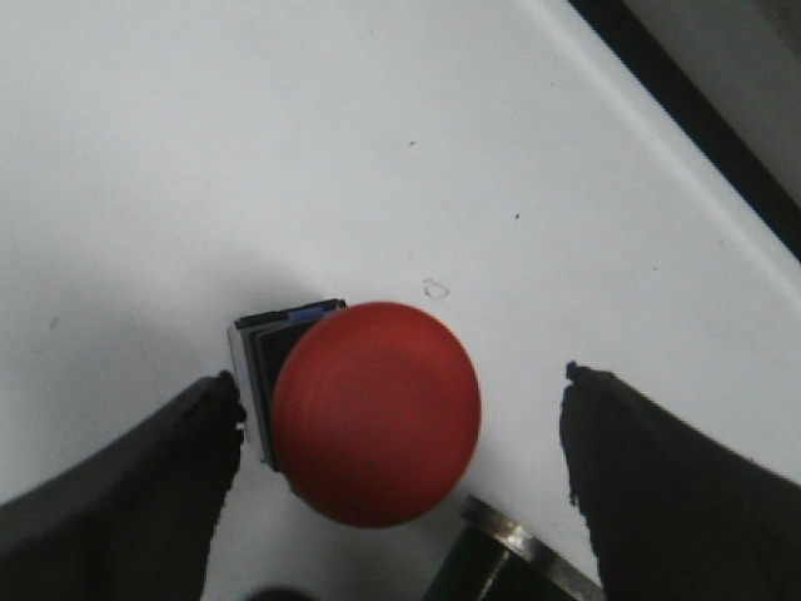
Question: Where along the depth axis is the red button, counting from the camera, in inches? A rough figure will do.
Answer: Approx. 4 inches.

